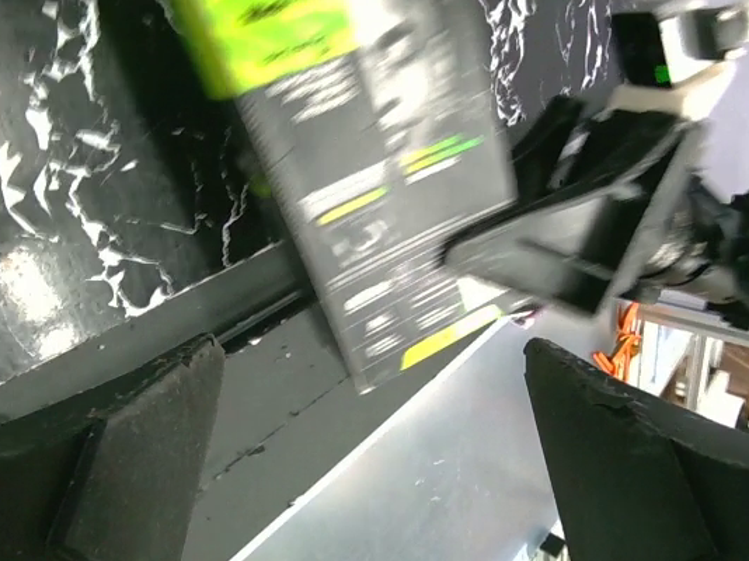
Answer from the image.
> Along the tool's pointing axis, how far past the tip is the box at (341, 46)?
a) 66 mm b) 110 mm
b
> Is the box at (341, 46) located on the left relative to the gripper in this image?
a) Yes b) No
a
